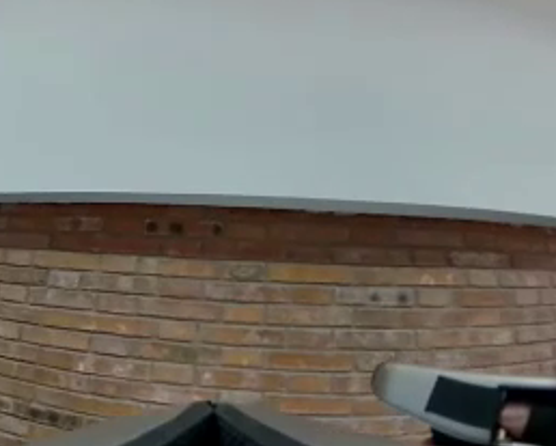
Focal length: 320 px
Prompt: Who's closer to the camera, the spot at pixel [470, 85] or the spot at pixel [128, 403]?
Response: the spot at pixel [128, 403]

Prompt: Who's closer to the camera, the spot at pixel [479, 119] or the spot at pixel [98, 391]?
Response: the spot at pixel [98, 391]

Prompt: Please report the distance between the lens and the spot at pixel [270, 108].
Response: 90.0 cm

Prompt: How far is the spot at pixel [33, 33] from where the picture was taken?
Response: 92.9 cm

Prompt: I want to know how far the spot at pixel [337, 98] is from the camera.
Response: 93.3 cm

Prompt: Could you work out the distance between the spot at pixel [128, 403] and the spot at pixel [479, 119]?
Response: 135.3 cm

